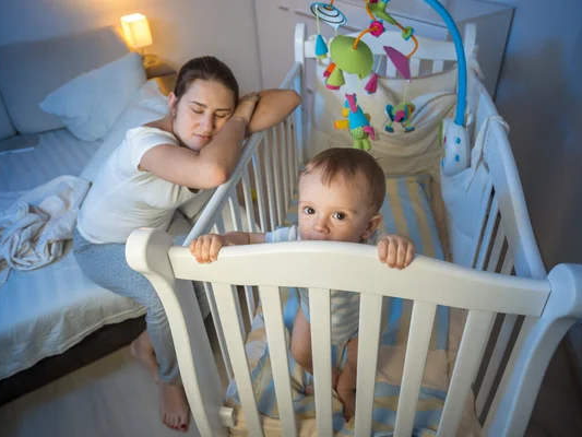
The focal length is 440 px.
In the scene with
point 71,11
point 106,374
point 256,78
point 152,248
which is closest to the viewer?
point 152,248

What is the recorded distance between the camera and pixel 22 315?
4.38ft

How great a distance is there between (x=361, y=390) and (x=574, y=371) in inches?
39.9

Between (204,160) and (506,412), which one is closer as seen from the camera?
(506,412)

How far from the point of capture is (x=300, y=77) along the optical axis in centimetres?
165

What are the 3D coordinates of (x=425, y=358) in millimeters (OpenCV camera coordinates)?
(215, 224, 706)

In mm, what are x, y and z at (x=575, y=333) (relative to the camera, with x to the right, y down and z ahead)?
(925, 374, 1422)

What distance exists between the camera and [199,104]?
109 cm

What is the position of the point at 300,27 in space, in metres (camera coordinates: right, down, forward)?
(0.04, -0.68, 1.58)

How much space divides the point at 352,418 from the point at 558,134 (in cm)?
121

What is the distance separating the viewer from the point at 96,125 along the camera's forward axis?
2.22 m

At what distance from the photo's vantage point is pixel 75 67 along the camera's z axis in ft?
8.09

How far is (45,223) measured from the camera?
5.14 feet

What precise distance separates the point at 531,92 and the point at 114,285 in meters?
1.61

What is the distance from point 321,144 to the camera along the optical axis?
1.76 meters

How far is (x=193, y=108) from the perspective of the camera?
43.3 inches

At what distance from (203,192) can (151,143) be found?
529mm

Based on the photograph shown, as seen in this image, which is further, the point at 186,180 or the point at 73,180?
the point at 73,180

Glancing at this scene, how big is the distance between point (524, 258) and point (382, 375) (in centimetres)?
48

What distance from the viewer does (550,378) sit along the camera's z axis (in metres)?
1.40

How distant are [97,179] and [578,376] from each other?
1.59 metres

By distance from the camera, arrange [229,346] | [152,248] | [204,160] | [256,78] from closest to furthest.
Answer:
1. [152,248]
2. [229,346]
3. [204,160]
4. [256,78]

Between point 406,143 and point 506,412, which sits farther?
point 406,143
